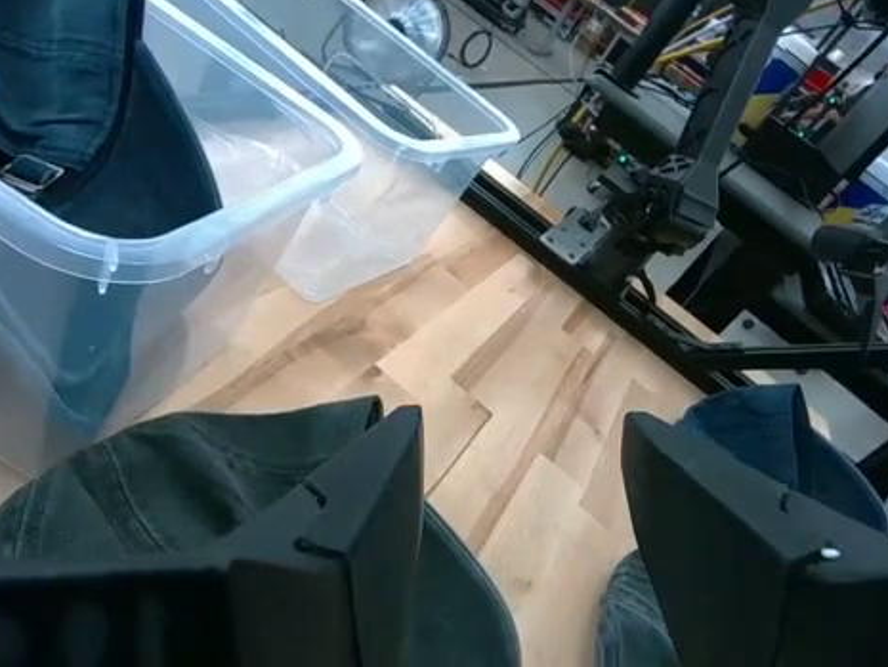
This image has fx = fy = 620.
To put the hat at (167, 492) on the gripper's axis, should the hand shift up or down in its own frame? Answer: down
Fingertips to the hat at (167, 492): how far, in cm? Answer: 23.4
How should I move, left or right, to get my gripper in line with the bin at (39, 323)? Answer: left
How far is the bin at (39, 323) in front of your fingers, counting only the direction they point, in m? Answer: 0.108
